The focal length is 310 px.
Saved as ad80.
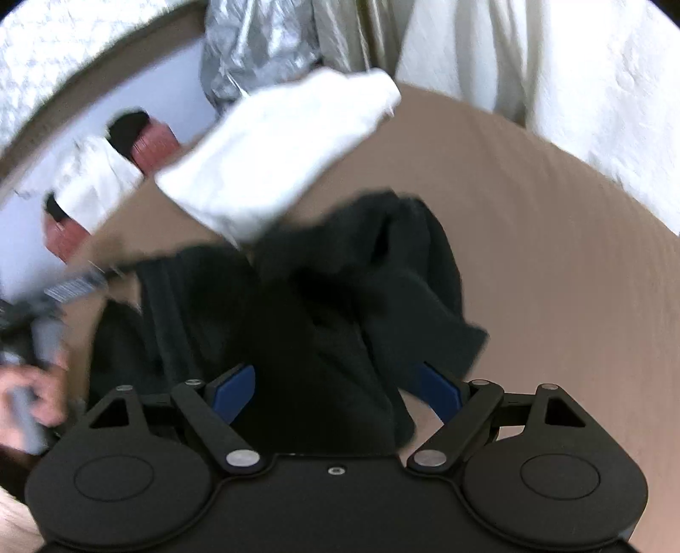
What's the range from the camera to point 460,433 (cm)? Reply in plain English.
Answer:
Approximately 6.8 cm.
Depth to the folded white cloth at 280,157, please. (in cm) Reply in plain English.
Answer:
About 42.9 cm.
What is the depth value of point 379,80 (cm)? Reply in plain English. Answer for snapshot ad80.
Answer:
Somewhere near 47.1 cm.
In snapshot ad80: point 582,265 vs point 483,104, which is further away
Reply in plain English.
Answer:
It would be point 483,104.
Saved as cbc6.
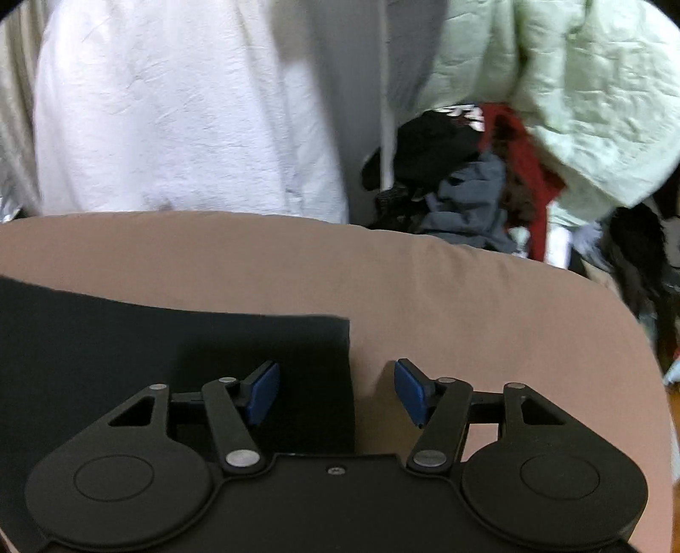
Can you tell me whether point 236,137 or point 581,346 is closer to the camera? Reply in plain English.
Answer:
Point 581,346.
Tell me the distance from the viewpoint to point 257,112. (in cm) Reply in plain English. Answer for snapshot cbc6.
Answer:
The depth is 44.7 cm.
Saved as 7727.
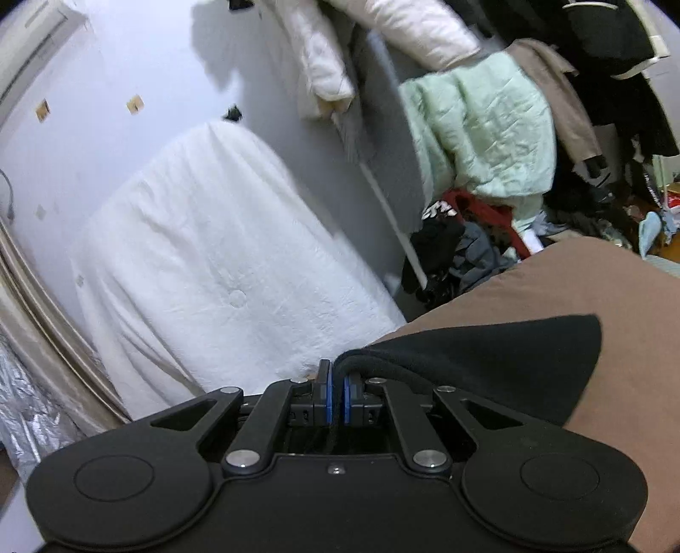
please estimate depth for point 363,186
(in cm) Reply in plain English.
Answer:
It's roughly 92.8 cm from the lens.
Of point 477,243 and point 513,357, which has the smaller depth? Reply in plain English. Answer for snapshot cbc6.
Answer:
Point 513,357 is nearer the lens.
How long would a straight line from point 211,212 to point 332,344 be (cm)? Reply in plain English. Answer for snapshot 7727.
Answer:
About 41.2 cm.
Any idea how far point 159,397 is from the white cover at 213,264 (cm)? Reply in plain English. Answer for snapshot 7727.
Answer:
My estimate is 44.2 cm.
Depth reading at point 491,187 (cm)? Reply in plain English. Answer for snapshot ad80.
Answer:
38.7 cm from the camera.
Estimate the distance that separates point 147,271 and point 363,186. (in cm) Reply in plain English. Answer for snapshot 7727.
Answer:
Approximately 65.5 cm.
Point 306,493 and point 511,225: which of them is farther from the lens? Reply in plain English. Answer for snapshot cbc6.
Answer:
I'd go with point 511,225.
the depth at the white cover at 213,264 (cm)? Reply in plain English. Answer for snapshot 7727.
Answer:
Maybe 68.4 cm.
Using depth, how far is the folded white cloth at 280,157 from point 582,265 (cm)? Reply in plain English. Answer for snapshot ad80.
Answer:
roughly 44.0 cm
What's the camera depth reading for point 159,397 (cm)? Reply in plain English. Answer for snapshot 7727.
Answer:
Its depth is about 79.1 cm.
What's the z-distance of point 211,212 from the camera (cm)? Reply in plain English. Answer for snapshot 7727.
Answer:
Around 67.6 cm.
